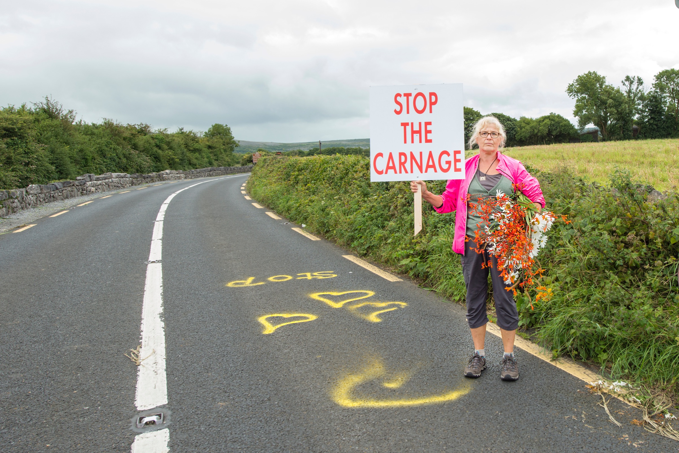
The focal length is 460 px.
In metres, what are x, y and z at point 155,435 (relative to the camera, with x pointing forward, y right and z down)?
(2.71, -1.09, 1.24)

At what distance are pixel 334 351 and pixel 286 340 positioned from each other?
50 cm

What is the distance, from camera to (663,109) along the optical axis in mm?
79500

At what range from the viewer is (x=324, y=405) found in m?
3.03

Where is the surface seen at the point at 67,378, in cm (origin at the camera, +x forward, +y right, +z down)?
(346, -206, 115)

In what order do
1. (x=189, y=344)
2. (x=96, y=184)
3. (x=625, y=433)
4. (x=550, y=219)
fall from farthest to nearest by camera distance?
(x=96, y=184)
(x=189, y=344)
(x=550, y=219)
(x=625, y=433)

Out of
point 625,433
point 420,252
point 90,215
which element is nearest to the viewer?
point 625,433

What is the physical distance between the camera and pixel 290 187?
15.2 meters

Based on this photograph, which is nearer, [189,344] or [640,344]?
[640,344]

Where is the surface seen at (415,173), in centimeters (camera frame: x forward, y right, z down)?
(592, 99, -68)

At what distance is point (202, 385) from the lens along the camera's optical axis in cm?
332

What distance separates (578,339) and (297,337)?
7.77 feet

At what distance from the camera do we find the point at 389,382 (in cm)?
332

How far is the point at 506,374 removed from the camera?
3305 millimetres

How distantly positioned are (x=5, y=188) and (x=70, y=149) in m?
11.9

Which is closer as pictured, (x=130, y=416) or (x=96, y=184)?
(x=130, y=416)

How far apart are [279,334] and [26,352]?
7.14 feet

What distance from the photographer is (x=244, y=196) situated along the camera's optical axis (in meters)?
19.4

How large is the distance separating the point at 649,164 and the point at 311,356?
12.9 m

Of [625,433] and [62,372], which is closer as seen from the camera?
[625,433]

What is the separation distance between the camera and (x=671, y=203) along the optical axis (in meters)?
4.10

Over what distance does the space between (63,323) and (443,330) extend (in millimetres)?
3811

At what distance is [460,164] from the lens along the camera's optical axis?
19.2 feet
